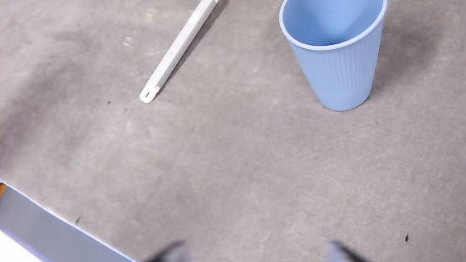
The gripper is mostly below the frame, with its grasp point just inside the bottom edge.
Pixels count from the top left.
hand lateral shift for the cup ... 69 mm to the right
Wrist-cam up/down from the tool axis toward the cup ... up
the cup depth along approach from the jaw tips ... 253 mm
